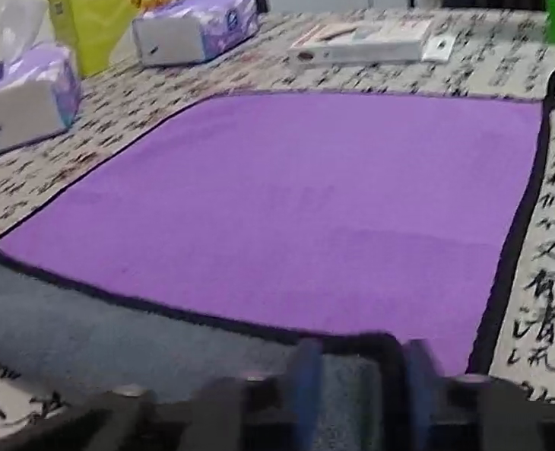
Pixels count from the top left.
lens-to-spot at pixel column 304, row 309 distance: 23cm.
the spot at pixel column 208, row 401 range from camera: 9cm.
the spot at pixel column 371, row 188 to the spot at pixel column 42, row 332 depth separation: 8cm.
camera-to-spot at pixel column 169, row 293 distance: 25cm.
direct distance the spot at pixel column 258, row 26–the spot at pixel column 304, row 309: 58cm.
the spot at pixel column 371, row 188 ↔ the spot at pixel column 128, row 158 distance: 19cm.
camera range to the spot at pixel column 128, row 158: 40cm.
